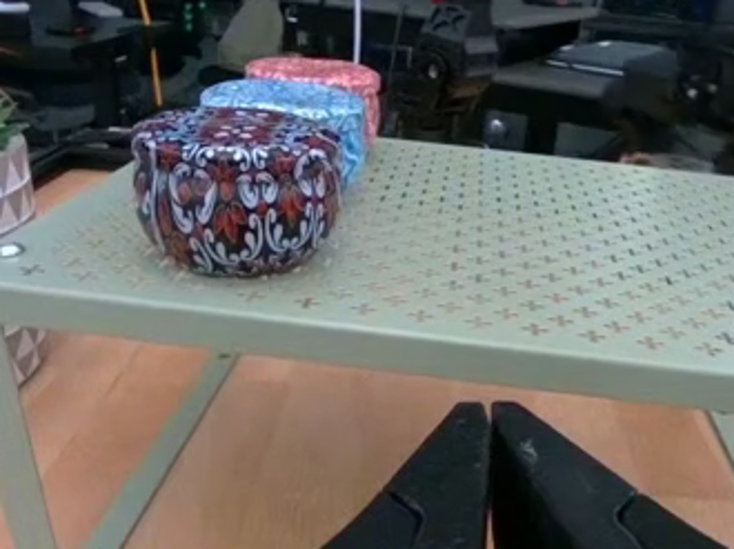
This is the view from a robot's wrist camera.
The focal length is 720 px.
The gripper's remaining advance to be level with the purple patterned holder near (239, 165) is 8.7 cm.
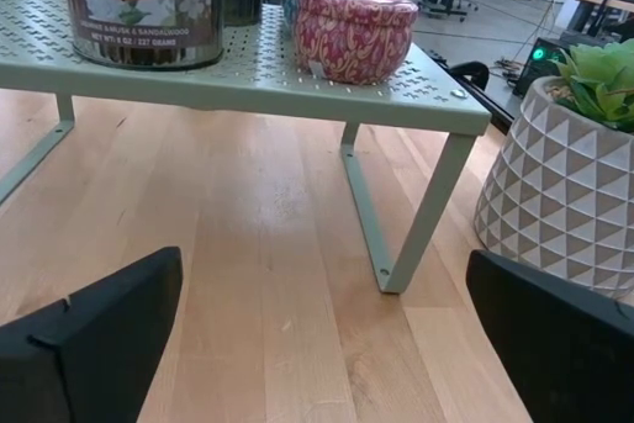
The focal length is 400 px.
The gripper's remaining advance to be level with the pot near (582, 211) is 14.2 cm.
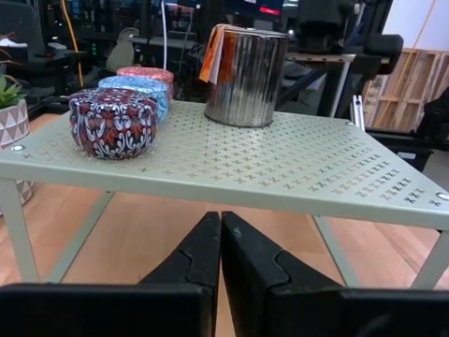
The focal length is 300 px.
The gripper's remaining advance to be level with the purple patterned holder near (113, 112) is 8.7 cm.
